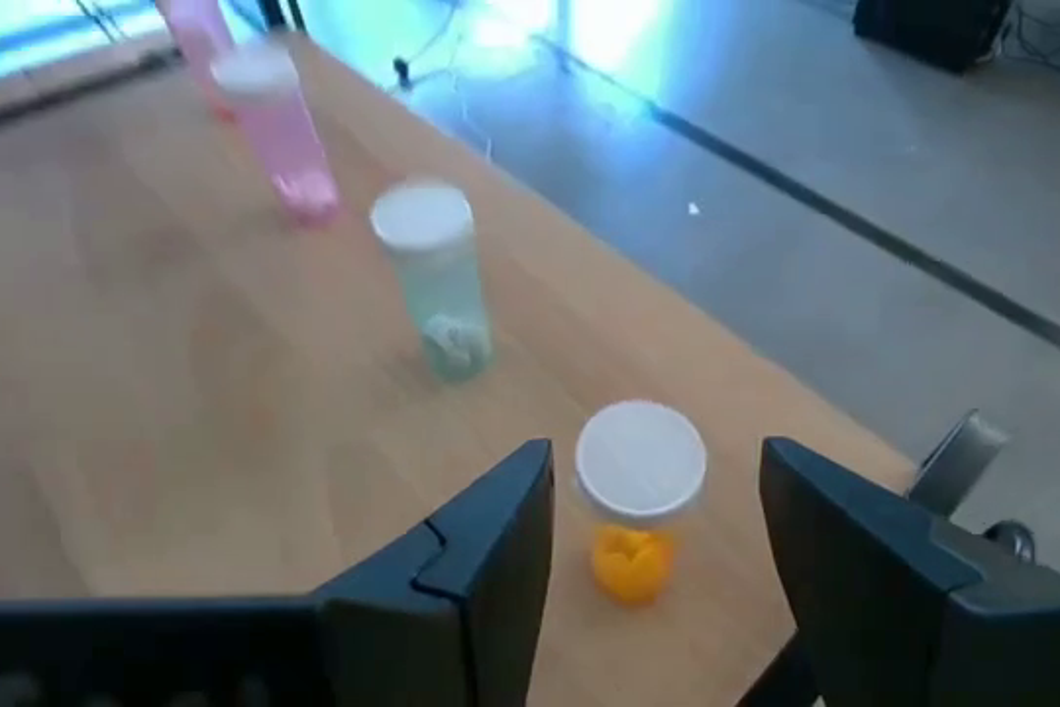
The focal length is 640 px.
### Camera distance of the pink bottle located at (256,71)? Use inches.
Maybe 8.6 in.

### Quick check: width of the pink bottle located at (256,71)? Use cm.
About 2.4 cm across.

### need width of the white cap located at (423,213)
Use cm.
Roughly 2.5 cm.

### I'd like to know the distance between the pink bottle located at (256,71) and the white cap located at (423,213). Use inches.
Estimated: 4.0 in.

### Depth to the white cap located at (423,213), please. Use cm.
That's 17.2 cm.

